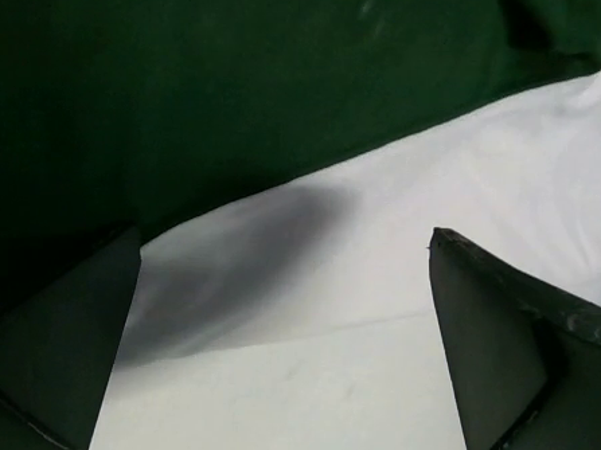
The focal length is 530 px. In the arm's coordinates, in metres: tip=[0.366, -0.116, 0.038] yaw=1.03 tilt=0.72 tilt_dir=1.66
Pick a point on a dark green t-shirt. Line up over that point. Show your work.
Dark green t-shirt: pixel (143, 38)
Spot straight below the gripper: (241, 204)
Offset right in the picture: about -0.025 m
Offset up in the picture: about 0.056 m
Picture right, in the arm's axes = (cos(yaw), sin(yaw)) = (cos(1.03), sin(1.03)) = (0.515, 0.857)
Picture up, in the arm's axes = (-sin(yaw), cos(yaw)) = (-0.857, 0.515)
Move = offset right * picture right + offset up * picture up = -0.025 * (0.515, 0.857) + 0.056 * (-0.857, 0.515) = (-0.061, 0.007) m
Target = tip + move = (0.366, -0.116) + (-0.061, 0.007) = (0.305, -0.109) m
Length of the move = sqrt((-0.061)^2 + 0.007^2) = 0.061 m
Lined up before the move (within 0.02 m)? 0.061 >= 0.02, so no
